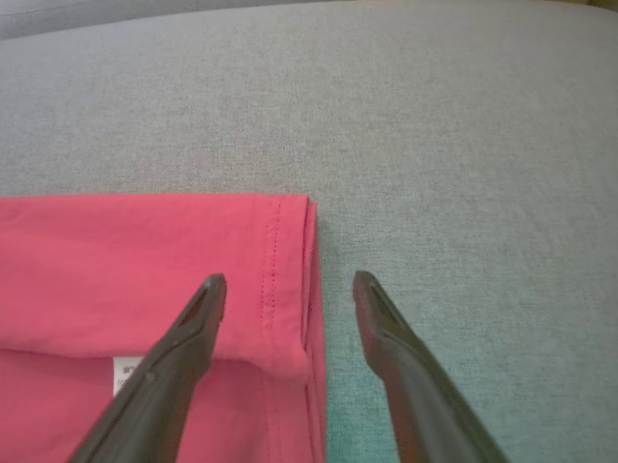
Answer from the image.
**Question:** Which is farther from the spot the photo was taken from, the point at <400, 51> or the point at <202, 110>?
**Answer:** The point at <400, 51>.

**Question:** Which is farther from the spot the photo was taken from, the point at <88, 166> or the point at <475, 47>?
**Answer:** The point at <475, 47>.

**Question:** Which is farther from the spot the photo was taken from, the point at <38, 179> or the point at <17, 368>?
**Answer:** The point at <38, 179>.

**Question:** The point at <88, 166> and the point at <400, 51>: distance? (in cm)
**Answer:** 23.9 cm.

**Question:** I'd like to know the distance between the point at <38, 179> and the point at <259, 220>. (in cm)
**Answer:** 15.2 cm.

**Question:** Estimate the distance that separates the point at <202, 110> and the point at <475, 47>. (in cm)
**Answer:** 21.7 cm.

